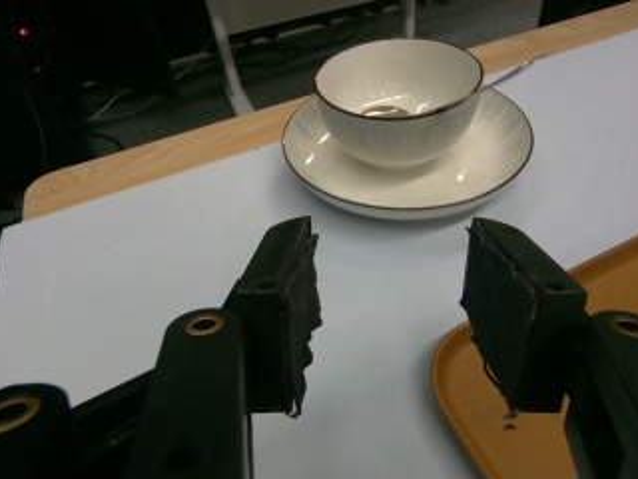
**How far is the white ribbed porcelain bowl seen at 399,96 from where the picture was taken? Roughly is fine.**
34 centimetres, roughly.

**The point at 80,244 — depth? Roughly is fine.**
32 centimetres or so.

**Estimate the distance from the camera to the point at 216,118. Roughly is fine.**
I'd say 170 centimetres.

